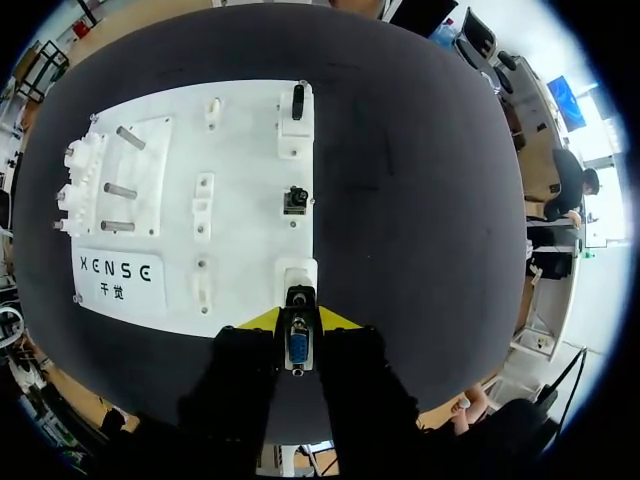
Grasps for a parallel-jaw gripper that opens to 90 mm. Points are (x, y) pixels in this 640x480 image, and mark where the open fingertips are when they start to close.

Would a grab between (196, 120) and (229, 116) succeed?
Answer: Yes

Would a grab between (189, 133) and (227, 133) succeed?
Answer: No

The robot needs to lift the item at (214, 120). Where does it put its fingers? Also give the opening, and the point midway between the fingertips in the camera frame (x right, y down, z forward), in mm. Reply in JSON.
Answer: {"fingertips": [[197, 115], [230, 117]], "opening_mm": 35, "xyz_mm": [-90, -112, 164]}

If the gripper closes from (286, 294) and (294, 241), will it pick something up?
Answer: No

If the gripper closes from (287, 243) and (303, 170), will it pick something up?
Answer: Yes

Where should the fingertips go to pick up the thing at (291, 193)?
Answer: [[272, 191], [316, 219]]

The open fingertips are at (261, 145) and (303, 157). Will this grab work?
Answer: No

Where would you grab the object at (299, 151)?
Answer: [[265, 112], [325, 115]]

